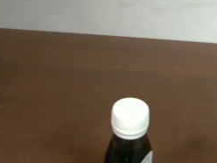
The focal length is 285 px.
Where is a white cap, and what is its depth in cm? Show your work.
Location: (130, 118)
Opposite edges: (130, 97), (130, 138)
Span in pixels = 138 - 97 = 41 px
Actual span ≈ 3.4 cm
Depth = focal length × actual span / span in pixels = 285 × 3.4 / 41 = 23.6 cm
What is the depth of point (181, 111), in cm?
40.7
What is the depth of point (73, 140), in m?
0.345
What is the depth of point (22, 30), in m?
0.628
